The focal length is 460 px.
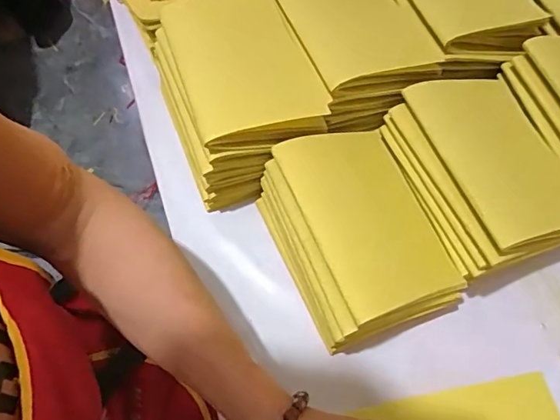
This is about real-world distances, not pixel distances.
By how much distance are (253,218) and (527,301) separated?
10.66 inches

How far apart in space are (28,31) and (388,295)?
1.780 m

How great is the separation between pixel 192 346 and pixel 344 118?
9.75 inches

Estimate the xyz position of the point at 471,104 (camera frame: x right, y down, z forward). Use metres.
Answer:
(0.175, -0.097, 0.412)

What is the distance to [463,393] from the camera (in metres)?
0.319

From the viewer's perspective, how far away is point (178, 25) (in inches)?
19.15

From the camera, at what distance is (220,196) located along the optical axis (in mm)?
432

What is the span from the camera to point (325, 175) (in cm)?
39.4

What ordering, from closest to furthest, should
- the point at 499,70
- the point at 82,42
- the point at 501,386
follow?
the point at 501,386
the point at 499,70
the point at 82,42

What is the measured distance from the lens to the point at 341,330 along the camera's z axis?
1.105 ft

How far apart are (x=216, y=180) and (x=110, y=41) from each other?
163.7cm

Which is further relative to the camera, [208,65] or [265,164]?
[208,65]

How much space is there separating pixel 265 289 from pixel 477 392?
0.639 feet

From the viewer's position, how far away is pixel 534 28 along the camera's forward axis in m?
0.424

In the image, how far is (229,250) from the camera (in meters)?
0.438

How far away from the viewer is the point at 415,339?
16.22 inches

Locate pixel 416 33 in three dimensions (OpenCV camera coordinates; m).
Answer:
(0.142, -0.183, 0.469)

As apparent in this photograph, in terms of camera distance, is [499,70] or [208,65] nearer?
[499,70]

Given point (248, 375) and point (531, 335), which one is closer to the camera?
point (248, 375)

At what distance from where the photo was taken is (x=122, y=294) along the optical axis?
298 millimetres

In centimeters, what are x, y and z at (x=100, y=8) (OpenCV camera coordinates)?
(-70.6, -79.4, 180.5)

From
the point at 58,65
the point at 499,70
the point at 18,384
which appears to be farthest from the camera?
the point at 58,65
